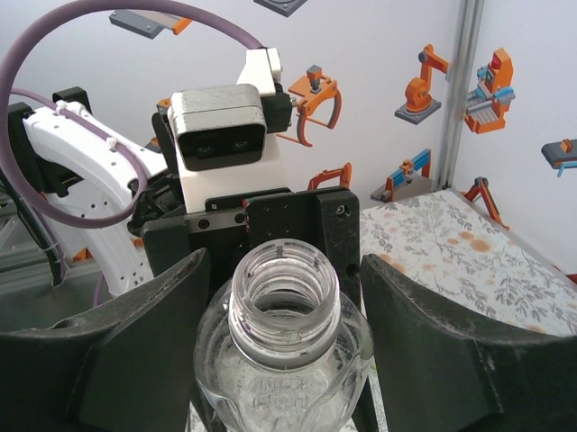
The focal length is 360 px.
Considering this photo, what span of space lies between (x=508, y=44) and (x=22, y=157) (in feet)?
2.826

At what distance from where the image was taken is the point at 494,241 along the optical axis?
773 mm

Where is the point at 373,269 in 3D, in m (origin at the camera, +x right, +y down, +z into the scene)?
(0.030, 0.020, 0.127)

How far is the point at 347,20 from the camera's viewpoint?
72.7cm

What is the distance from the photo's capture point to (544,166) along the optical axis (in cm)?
70.1

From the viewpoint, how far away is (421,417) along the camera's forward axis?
0.082 metres

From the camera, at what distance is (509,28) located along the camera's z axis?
0.706 metres

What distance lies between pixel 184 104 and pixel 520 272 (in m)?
0.753

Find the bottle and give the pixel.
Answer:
(286,307)

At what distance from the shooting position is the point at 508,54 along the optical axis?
722mm

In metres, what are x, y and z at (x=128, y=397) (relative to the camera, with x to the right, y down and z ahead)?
(-0.034, 0.038, 0.073)

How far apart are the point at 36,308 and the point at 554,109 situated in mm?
1123

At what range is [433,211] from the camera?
2.907 feet

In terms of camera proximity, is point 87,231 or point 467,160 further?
point 467,160

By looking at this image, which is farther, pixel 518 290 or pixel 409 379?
pixel 518 290

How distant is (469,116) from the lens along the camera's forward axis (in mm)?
872

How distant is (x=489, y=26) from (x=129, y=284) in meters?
0.871
